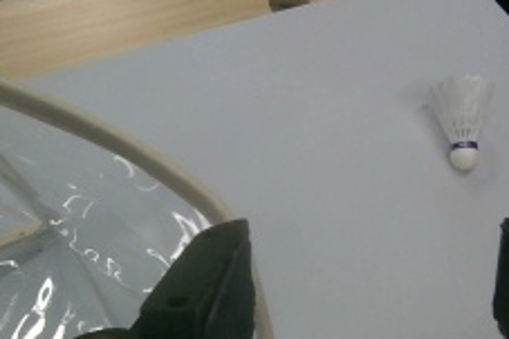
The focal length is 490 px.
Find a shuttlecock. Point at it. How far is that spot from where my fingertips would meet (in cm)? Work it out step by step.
Where the fingertips would meet: pixel (369, 258), depth ≈ 11.4 cm
Shuttlecock: pixel (460, 95), depth ≈ 43.9 cm
Forward = object depth - fingertip depth = 43.9 - 11.4 = 32.5 cm
Right of the fingertips ≈ 11.0 cm
Down from the fingertips ≈ -12.6 cm
Straight-line distance = √(forward² + right² + down²) = √(32.5² + 11.0² + (-12.6)²) = 36.6 cm
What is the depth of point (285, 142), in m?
0.41
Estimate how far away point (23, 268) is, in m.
0.30
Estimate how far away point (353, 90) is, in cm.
46.0
